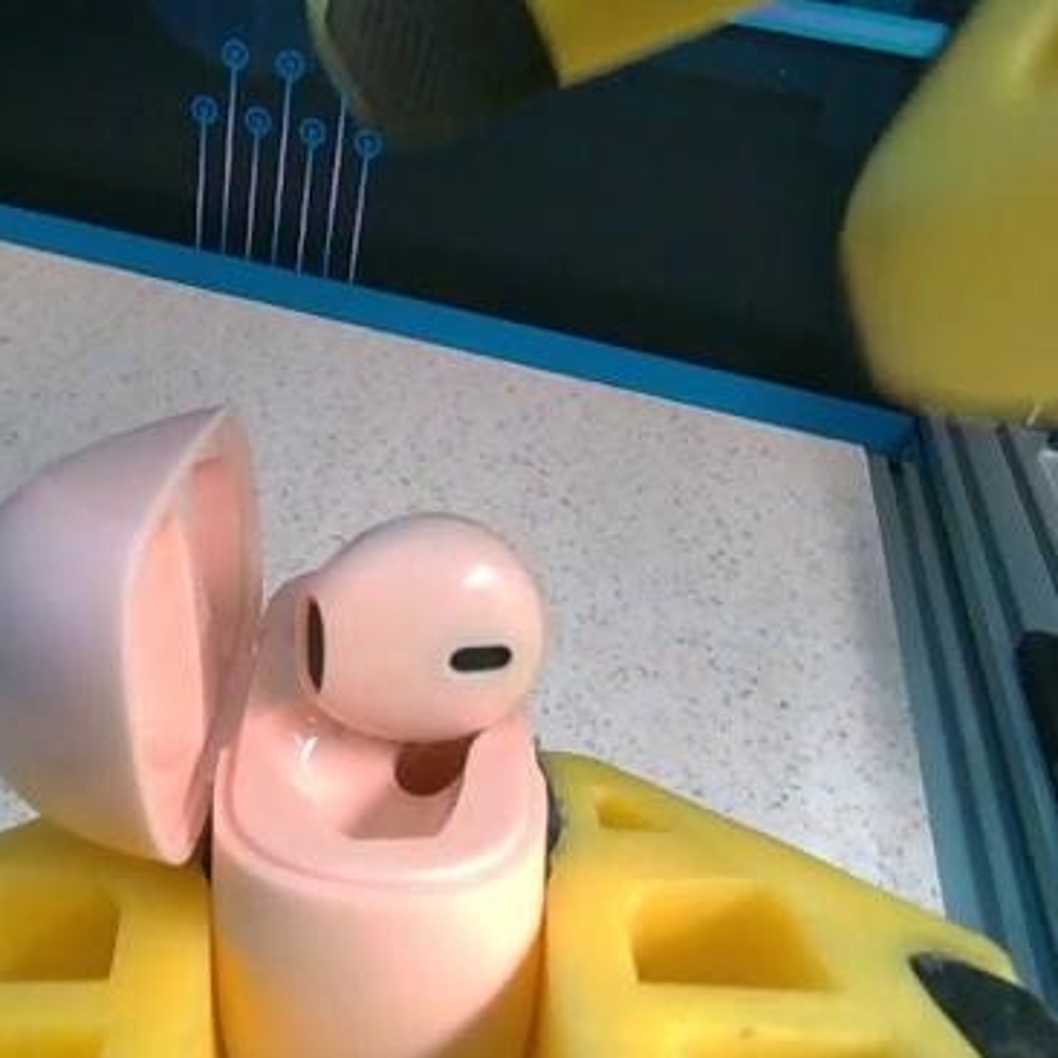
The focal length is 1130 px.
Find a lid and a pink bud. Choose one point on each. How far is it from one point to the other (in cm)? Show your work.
Lid: pixel (91, 620), depth ≈ 6.8 cm
Pink bud: pixel (423, 634), depth ≈ 7.2 cm
Offset in the image plane ≈ 2.0 cm
Depth offset = 7.2 - 6.8 = 0.4 cm
Straight-line distance = sqrt(offset in the image plane^2 + depth offset^2) = sqrt(2.0^2 + 0.4^2) = 2.0 cm
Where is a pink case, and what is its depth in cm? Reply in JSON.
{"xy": [365, 880], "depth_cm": 6.4}
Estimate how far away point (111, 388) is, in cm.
59.8
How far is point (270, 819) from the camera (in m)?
0.068
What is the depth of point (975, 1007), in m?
0.060
